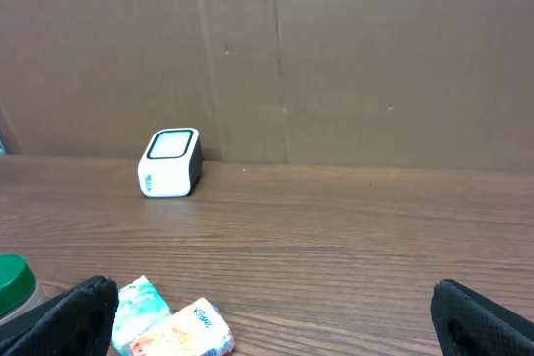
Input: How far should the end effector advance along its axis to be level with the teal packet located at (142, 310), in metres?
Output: 0.142 m
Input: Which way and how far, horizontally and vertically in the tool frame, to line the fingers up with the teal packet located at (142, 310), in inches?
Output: left: 5.0 in, down: 6.3 in
